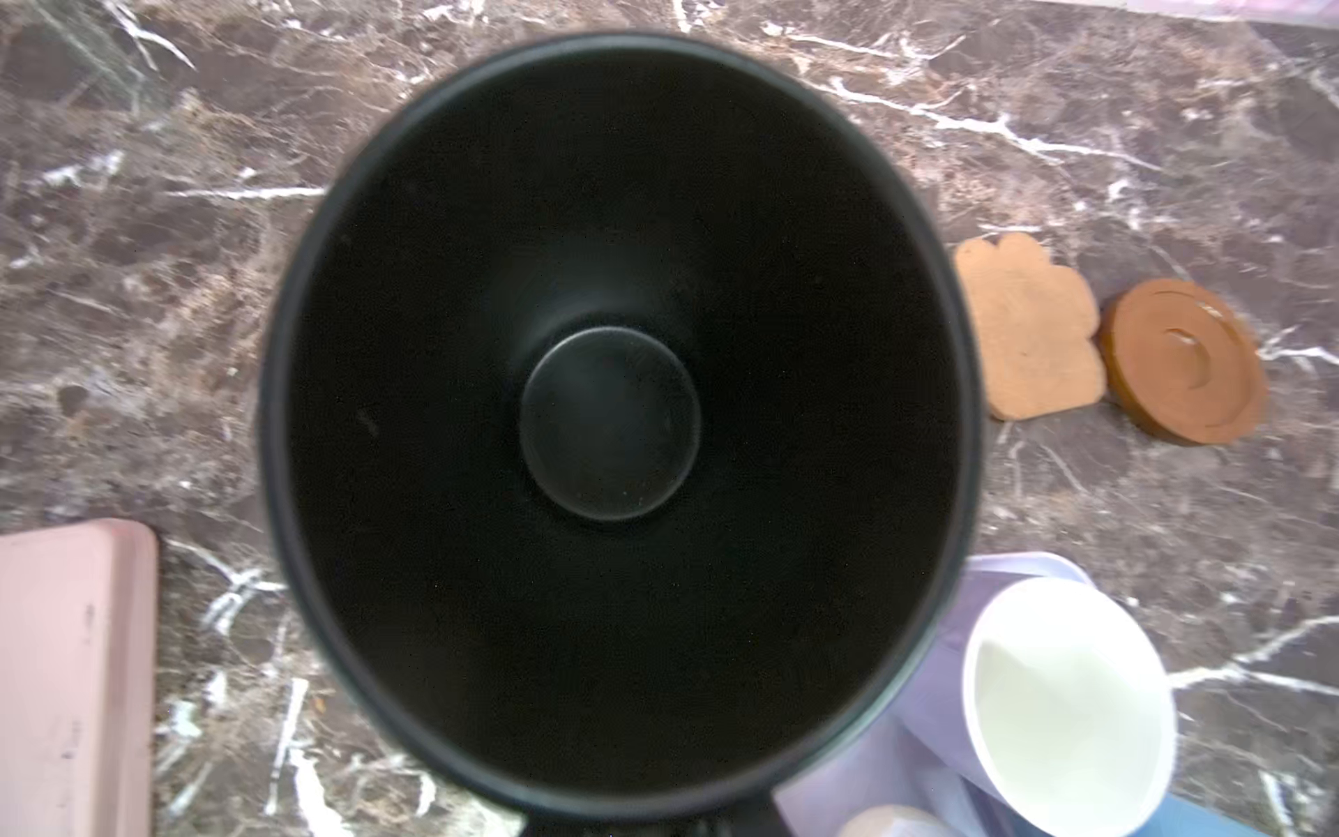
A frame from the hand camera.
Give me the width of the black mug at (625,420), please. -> 9.0 cm
